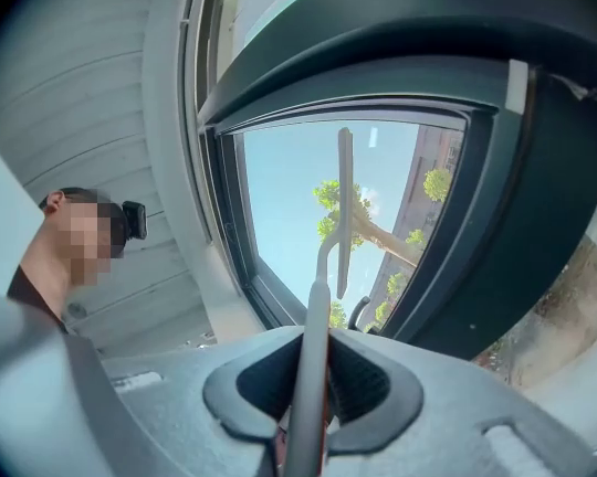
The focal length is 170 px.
The depth at the spot at pixel (221,244) is 29.0 inches.
The depth of the spot at pixel (174,295) is 66.6 inches.
Of the handle located at (314,336) and the spot at pixel (264,306), the camera is closer to the handle located at (314,336).
The spot at pixel (461,308) and the handle located at (314,336) sit about 4.8 inches from each other.
From the lens, the spot at pixel (166,251) is about 58.3 inches away.
Straight-line distance, the spot at pixel (174,295) to the spot at pixel (182,332): 20.3 inches.
In the comparison between the spot at pixel (461,308) and the spot at pixel (182,332), the closer to the camera is the spot at pixel (461,308).
